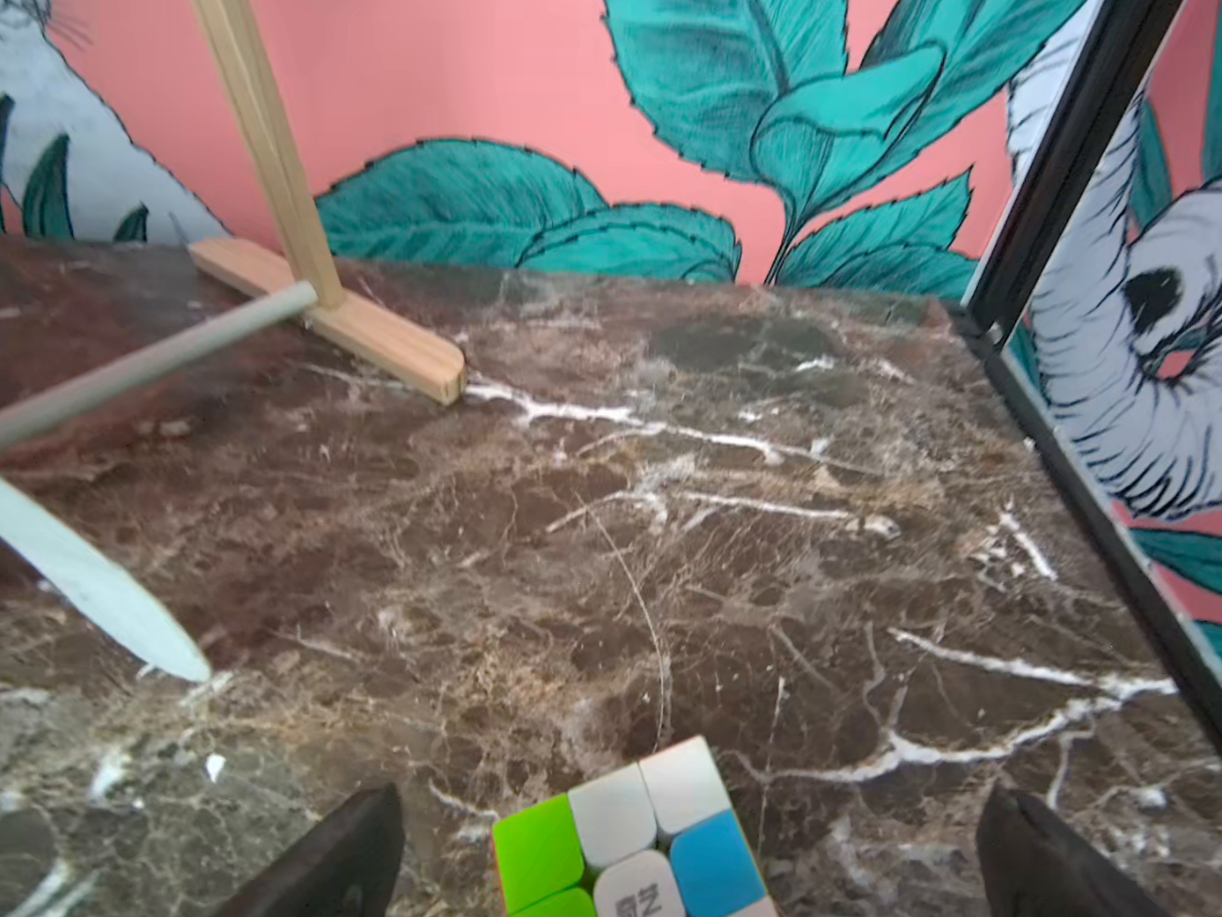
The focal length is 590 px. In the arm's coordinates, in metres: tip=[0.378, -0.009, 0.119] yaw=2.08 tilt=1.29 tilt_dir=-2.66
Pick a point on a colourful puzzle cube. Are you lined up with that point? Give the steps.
Colourful puzzle cube: at (643, 888)
Spot straight below the gripper: (666, 913)
Gap right in the picture ~ -0.006 m
Gap up in the picture ~ 0.004 m
Picture right, in the arm's axes = (cos(yaw), sin(yaw)) = (cos(2.08), sin(2.08)) = (-0.487, 0.873)
Picture up, in the arm's axes = (-sin(yaw), cos(yaw)) = (-0.873, -0.487)
Move = gap right * picture right + gap up * picture up = -0.006 * (-0.487, 0.873) + 0.004 * (-0.873, -0.487) = (-0.001, -0.007) m
Goal = tip + move = (0.378, -0.009) + (-0.001, -0.007) = (0.377, -0.016) m
Distance to move = sqrt((-0.001)**2 + (-0.007)**2) = 0.007 m
Lined up (within 0.02 m)? 0.007 < 0.02, so yes
